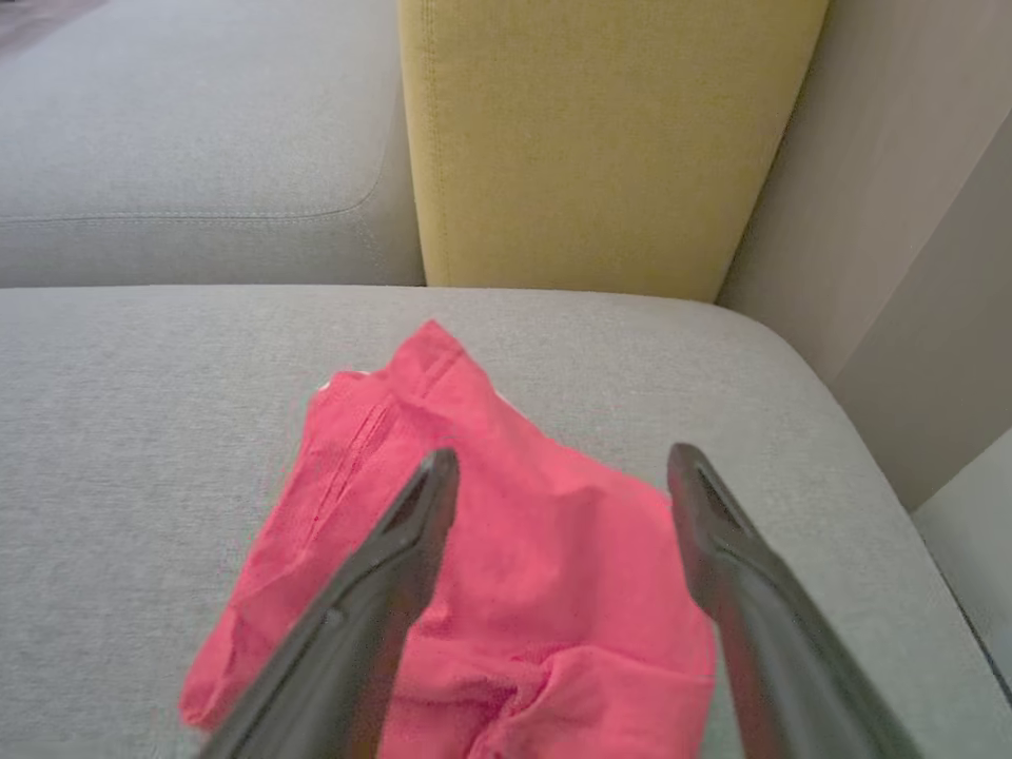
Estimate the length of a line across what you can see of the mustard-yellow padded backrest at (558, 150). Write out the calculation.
Actual size: about 29.6 cm
Edges: (410, 150), (774, 150)
Apparent size = 774 - 410 = 364 px
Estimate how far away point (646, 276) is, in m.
0.488
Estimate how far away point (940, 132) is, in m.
0.309
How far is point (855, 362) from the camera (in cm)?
40.1
